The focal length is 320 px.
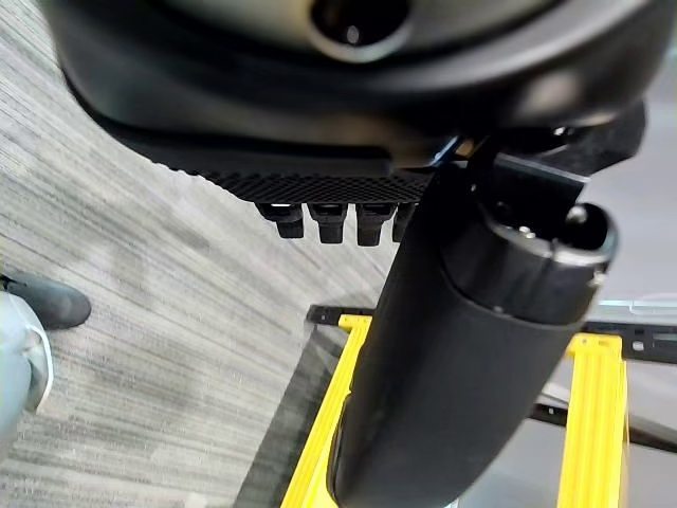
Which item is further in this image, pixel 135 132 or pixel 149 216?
pixel 149 216

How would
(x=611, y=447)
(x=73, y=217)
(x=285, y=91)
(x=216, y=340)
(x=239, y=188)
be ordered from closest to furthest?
1. (x=285, y=91)
2. (x=239, y=188)
3. (x=611, y=447)
4. (x=73, y=217)
5. (x=216, y=340)

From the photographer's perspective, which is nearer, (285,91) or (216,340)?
(285,91)

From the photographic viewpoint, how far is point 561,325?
6.6cm

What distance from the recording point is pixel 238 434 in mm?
714

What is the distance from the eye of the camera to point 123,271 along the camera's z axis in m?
0.57

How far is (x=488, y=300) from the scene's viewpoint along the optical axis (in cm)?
6.7

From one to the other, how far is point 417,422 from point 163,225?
66.2 centimetres

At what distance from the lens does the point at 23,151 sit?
0.48 meters

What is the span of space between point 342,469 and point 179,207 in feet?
2.16

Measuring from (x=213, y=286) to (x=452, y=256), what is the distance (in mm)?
689

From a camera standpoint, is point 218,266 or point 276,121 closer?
point 276,121

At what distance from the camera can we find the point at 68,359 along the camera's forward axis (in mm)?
522

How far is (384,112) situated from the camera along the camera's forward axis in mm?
54

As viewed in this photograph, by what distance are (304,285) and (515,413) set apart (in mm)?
789

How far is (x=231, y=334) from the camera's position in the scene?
70.3cm

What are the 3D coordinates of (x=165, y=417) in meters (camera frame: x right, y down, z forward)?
(-0.361, 0.289, 0.615)

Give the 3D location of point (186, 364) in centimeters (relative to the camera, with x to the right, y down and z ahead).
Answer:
(-33.3, 19.6, 64.0)

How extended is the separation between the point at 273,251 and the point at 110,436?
0.46 metres

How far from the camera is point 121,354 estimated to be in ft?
1.87

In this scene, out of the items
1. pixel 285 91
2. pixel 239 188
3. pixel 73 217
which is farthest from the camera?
pixel 73 217

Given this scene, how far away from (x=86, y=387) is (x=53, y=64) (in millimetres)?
531

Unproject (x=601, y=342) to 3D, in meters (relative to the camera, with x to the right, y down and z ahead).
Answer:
(0.338, 0.104, 0.438)
